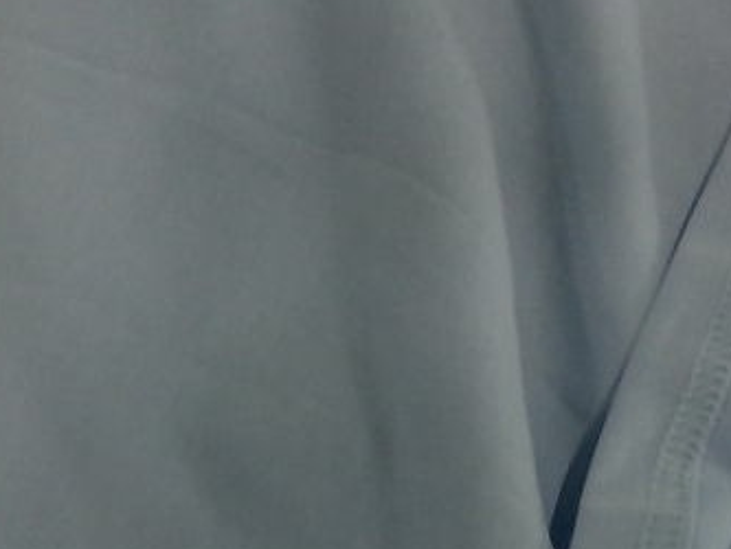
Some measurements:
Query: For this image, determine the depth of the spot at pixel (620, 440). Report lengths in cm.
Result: ~19.3 cm
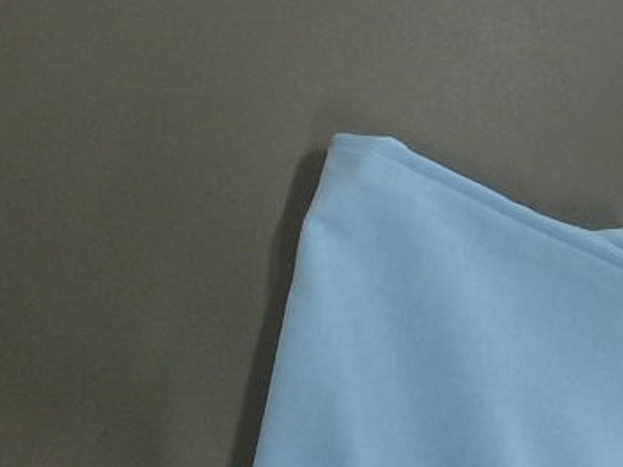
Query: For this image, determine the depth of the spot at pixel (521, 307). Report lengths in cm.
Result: ~24.5 cm
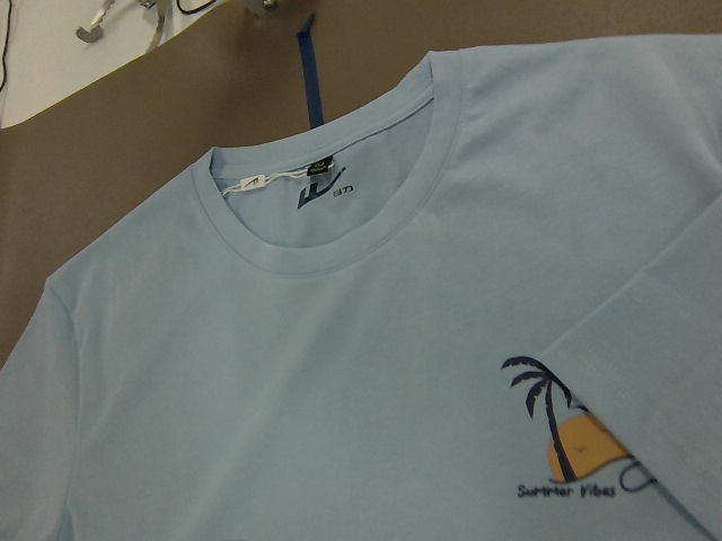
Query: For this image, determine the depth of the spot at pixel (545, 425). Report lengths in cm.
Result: ~23.8 cm
